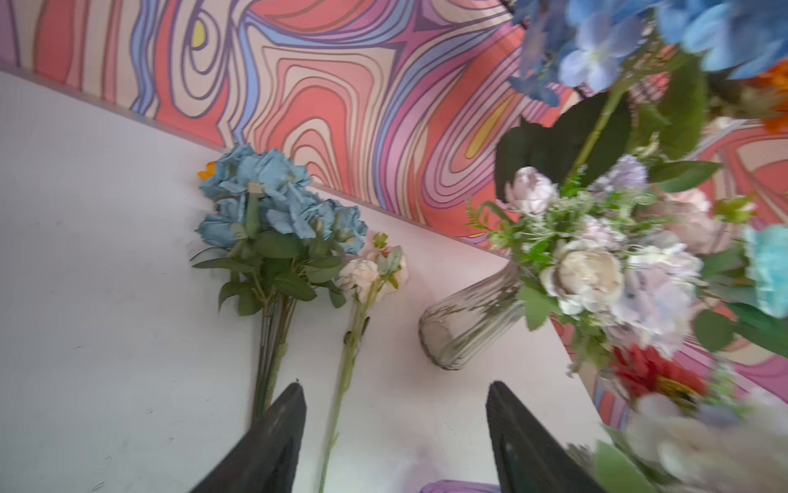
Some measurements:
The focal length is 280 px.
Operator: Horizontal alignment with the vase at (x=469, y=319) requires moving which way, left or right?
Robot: right
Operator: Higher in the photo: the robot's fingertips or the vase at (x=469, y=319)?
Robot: the vase at (x=469, y=319)
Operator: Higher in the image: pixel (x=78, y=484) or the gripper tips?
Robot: the gripper tips
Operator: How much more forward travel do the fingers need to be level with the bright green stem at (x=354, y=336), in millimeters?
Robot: 219
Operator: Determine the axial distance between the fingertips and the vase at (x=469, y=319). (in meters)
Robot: 0.251
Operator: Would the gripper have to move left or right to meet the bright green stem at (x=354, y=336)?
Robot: left
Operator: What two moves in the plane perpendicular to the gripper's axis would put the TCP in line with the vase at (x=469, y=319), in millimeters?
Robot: 111 right, 187 down
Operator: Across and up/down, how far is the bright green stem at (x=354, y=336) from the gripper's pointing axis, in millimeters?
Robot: 53 left, 184 down
